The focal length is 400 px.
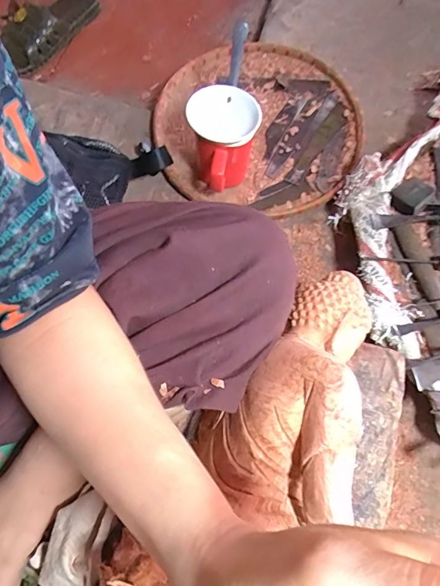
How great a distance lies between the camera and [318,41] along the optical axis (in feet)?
2.366

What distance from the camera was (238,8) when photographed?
2.626ft

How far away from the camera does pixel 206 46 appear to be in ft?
2.487

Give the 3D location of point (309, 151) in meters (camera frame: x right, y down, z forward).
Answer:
(0.137, -0.217, 0.621)

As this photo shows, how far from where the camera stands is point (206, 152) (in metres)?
0.517

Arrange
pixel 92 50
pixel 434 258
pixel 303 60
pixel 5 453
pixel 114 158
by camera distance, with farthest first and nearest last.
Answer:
pixel 92 50 → pixel 303 60 → pixel 114 158 → pixel 434 258 → pixel 5 453

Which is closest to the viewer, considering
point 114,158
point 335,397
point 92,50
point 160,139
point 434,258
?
point 335,397

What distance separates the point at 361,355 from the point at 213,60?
0.536m

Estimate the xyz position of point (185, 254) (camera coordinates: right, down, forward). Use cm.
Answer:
(-2.3, -2.7, 27.7)

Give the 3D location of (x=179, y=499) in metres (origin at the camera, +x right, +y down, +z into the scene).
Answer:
(-0.016, 0.085, 0.163)

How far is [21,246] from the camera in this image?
0.751 ft

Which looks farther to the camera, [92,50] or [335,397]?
[92,50]

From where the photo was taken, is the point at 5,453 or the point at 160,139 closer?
the point at 5,453

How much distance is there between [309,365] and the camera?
28.6cm

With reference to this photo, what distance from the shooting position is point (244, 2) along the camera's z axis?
805mm

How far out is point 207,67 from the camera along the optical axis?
25.92 inches

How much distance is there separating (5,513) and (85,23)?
81.7 centimetres

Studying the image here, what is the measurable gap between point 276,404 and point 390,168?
38.1cm

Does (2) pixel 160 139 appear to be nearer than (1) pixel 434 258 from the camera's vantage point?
No

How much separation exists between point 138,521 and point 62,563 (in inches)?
8.12

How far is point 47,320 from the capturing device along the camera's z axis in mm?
244

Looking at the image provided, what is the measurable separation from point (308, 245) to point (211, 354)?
0.314 m

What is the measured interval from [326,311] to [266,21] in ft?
2.196
